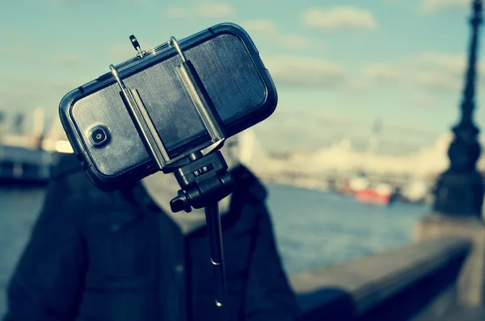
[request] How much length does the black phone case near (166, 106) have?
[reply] Approximately 14.2 centimeters.
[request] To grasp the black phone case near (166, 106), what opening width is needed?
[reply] Approximately 6.8 centimeters.
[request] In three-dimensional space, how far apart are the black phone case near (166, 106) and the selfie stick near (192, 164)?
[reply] Approximately 5.0 centimeters.
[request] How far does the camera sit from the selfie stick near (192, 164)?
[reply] Approximately 62.4 centimeters.
